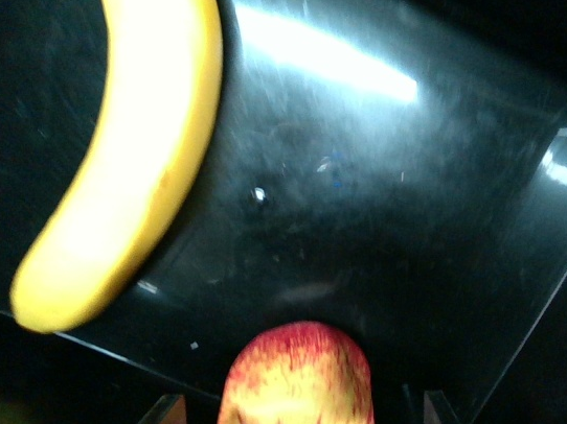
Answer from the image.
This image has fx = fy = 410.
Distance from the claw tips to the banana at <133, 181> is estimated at 4.3 inches.
